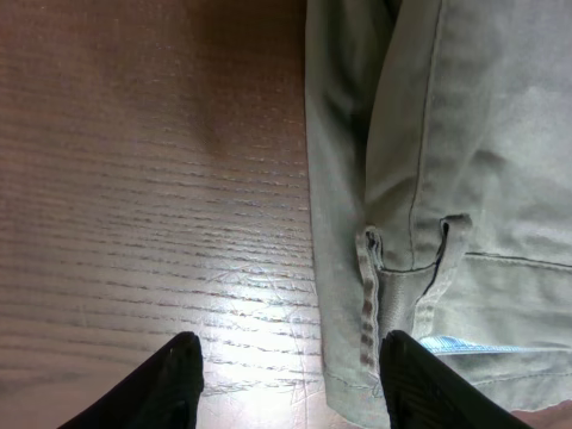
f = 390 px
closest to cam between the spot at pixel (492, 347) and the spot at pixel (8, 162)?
the spot at pixel (8, 162)

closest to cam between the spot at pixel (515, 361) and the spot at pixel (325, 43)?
the spot at pixel (325, 43)

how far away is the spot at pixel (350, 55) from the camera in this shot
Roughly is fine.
roughly 14 cm

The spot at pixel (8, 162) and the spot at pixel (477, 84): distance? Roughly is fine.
roughly 17 cm

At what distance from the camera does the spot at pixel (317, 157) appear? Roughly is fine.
roughly 15 cm

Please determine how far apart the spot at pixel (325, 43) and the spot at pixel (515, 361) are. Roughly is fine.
roughly 16 cm

